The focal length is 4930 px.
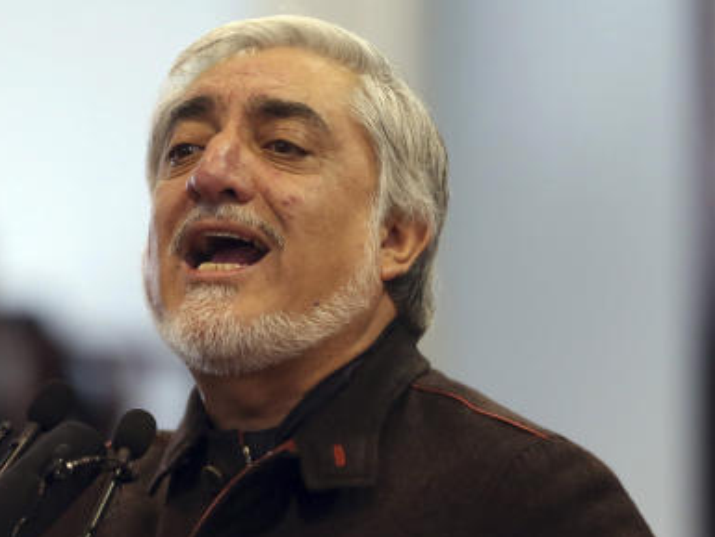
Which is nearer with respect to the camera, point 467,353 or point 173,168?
point 173,168

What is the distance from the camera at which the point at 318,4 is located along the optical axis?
50.9ft

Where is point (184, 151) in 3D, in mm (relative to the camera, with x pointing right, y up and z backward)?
(-211, 143, -6022)

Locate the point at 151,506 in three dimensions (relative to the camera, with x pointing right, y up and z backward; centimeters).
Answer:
(-24, -28, -577)

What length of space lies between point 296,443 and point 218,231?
1.46ft

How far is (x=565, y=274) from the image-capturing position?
1495 centimetres

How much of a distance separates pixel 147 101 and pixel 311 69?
38.1 ft

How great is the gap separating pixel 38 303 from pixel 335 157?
11474mm

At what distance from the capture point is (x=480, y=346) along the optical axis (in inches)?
599

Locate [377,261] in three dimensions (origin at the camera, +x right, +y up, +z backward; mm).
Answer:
(24, 9, -5859)

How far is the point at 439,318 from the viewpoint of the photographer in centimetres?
1529

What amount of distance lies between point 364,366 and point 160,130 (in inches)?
21.8

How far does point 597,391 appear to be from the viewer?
14601mm

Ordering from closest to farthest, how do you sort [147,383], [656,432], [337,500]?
[337,500] < [656,432] < [147,383]

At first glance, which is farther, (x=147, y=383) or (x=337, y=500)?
(x=147, y=383)

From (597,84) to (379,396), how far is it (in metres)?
9.47

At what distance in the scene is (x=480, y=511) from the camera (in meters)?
5.19

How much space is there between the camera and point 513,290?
49.8 ft

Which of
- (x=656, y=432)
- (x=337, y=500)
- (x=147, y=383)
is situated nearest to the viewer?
(x=337, y=500)

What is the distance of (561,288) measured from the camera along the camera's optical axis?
14953 millimetres

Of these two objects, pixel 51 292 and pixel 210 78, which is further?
pixel 51 292

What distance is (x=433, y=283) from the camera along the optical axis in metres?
6.07

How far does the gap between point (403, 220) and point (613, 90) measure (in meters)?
8.95
